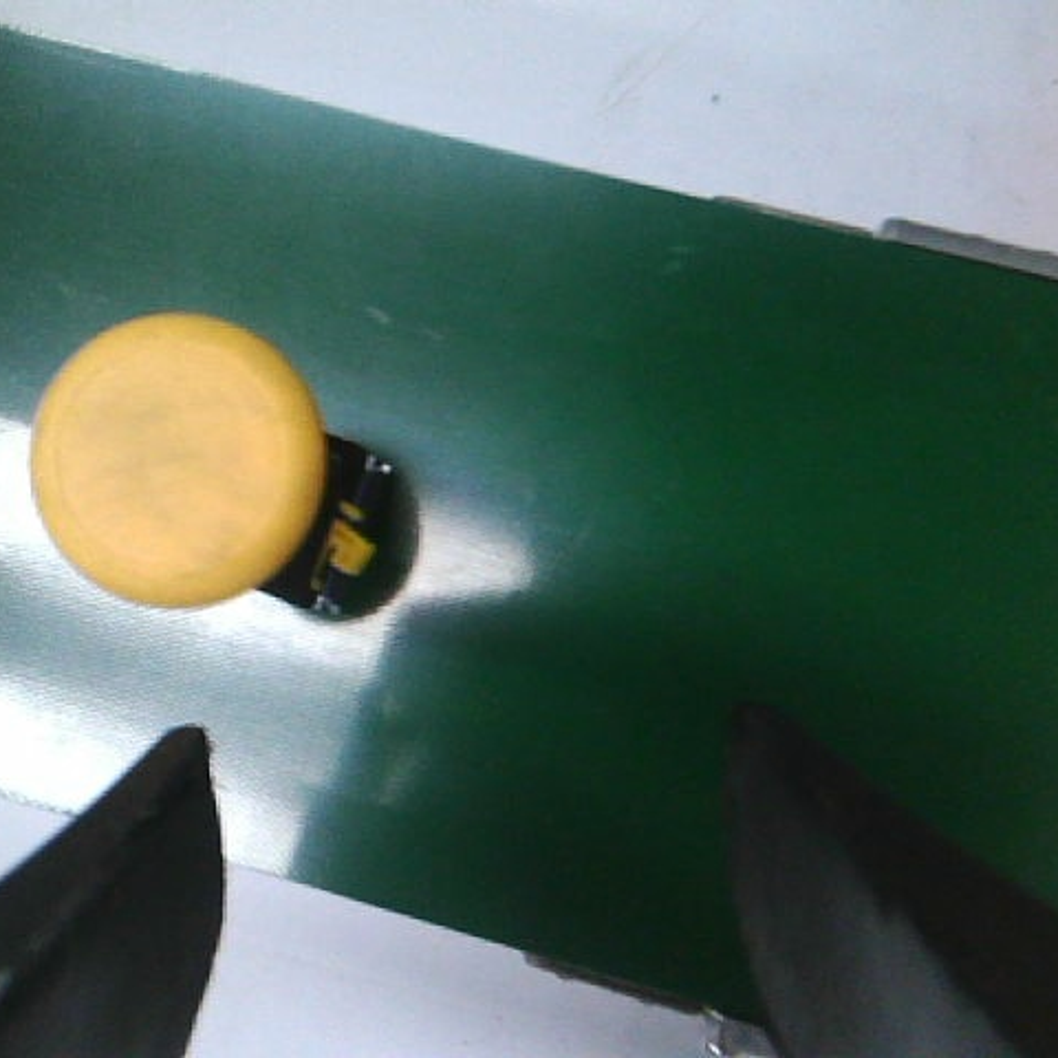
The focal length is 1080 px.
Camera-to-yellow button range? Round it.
5 in
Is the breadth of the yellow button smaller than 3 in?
yep
